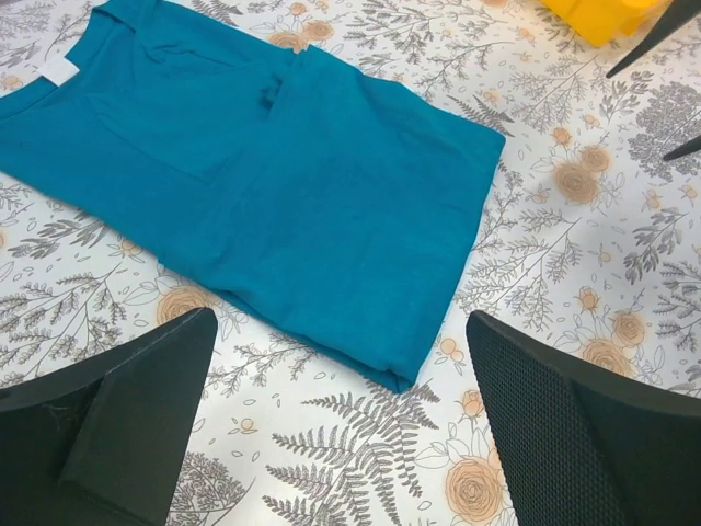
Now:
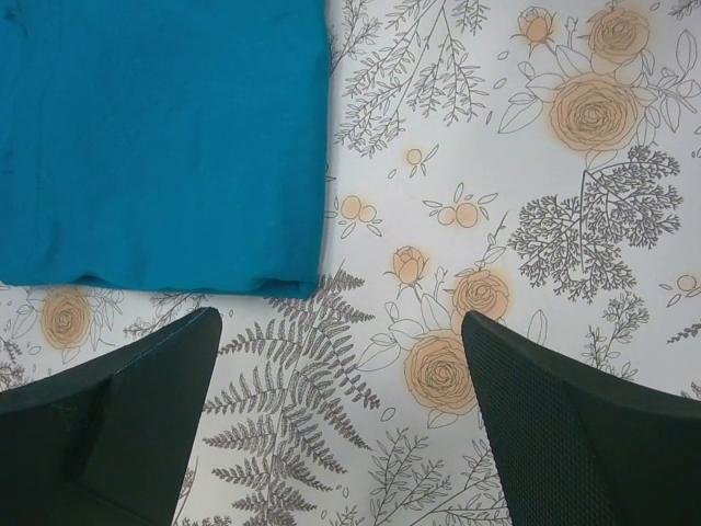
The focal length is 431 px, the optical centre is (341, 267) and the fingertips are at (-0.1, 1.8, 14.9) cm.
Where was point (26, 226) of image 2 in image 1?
[207, 231]
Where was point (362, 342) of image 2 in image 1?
[423, 442]
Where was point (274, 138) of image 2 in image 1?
[424, 277]
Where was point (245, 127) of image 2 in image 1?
[406, 259]
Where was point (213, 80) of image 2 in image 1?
[393, 217]
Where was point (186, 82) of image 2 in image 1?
[374, 207]
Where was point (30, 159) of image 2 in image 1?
[236, 188]
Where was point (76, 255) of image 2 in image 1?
[236, 273]
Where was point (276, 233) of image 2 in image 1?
[408, 341]
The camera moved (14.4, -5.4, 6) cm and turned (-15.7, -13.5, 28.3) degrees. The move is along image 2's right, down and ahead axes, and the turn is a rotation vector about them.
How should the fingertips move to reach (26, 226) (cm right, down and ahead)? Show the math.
Match in image 1: (207, 231)
Lens distortion: small
Without the rotation = (207, 231) rotated by (15.7, 13.5, -28.3) degrees = (276, 160)
Parallax in x = 276 - 26 = 250 px
Pixels from centre = 276 - 341 = -65 px
Depth = (focal length * move right - pixels from centre * move ahead) / parallax = (431 * 14.4 - (-65) * 6) / 250 = (6206.4 - (-390)) / 250 = 6596.4 / 250 = 26.4 cm
Right of the camera: about -19.6 cm
Down from the camera: about -2.5 cm
Offset = (right, down, depth) - fingertips = (-19.6, -2.5, 26.4) - (-0.1, 1.8, 14.9) = (-19.5, -4.3, 11.5) cm
Is that point where the fingertips would close? no
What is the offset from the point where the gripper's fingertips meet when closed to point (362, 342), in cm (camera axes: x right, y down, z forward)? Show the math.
Match in image 1: (423, 442)
Lens distortion: small
Without the rotation = (423, 442) rotated by (15.7, 13.5, -28.3) degrees = (573, 243)
Parallax in x = 573 - 362 = 211 px
Pixels from centre = 573 - 341 = 232 px
Depth = (focal length * move right - pixels from centre * move ahead) / parallax = (431 * 14.4 - 232 * 6) / 211 = (6206.4 - 1392) / 211 = 4814.4 / 211 = 22.8 cm
Right of the camera = (x - centre x) * depth / focal length = (362 - 341) * 22.8 / 431 = 1.1 cm
Down from the camera = (y - centre y) * depth / focal length = (342 - 267) * 22.8 / 431 = 4.0 cm
Offset = (right, down, depth) - fingertips = (1.1, 4.0, 22.8) - (-0.1, 1.8, 14.9) = (1.2, 2.2, 7.9) cm
Is that point where the fingertips would close? no
